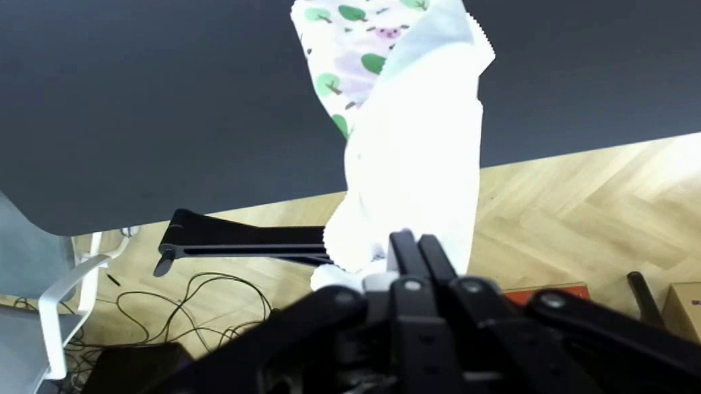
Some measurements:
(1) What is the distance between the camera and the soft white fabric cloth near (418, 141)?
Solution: ~18.1cm
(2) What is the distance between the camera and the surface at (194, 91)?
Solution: ~59.9cm
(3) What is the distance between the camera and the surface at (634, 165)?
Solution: ~155.2cm
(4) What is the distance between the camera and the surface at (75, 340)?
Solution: ~260.1cm
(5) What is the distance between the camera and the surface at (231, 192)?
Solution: ~70.5cm
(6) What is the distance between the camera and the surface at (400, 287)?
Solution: ~12.7cm
